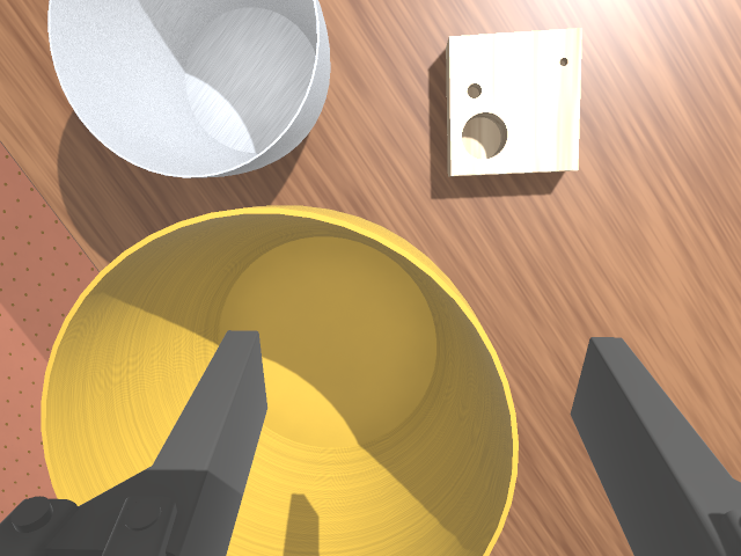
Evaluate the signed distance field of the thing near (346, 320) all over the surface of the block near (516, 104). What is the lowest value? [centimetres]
5.6
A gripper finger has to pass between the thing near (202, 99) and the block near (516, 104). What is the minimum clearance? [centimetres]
7.4
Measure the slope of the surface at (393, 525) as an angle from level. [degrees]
82
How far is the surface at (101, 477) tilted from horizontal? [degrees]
88
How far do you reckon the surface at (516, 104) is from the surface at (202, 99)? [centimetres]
21.4
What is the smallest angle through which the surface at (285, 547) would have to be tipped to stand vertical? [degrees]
7
